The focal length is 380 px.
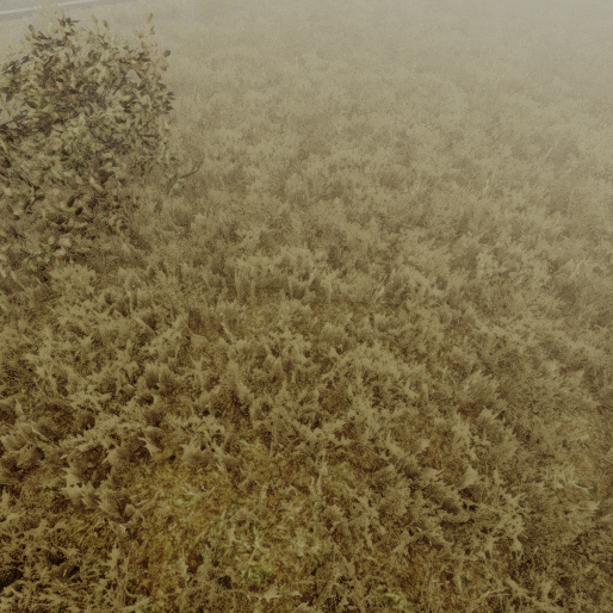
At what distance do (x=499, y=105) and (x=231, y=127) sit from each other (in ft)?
17.7

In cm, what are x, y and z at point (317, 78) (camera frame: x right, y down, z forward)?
(24, -510, 828)

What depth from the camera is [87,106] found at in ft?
14.6

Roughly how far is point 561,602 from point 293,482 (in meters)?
2.21

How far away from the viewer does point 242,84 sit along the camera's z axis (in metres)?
7.74

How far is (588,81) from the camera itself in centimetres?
884

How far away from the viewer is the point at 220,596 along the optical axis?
9.32 ft

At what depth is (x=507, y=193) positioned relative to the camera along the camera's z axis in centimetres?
595

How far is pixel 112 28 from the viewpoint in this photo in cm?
965

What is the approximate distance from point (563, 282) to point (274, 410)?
162 inches

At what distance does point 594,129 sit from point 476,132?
2547 millimetres

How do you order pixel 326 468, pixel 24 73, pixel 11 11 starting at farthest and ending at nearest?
pixel 11 11
pixel 24 73
pixel 326 468

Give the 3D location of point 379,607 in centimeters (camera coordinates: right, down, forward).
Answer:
(50, 209, 280)

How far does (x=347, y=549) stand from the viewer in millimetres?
3228

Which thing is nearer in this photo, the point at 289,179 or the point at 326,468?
the point at 326,468

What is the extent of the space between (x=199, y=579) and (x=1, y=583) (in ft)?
5.04

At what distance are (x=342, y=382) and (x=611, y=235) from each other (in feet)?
16.0

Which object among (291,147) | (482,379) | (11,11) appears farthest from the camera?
(11,11)

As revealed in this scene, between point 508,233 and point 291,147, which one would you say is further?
point 291,147

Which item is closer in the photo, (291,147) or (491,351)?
(491,351)

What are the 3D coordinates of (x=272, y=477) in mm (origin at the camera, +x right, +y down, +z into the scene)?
(-315, 1528, 3495)

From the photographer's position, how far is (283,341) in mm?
4044

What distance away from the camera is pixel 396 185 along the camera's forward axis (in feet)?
21.2
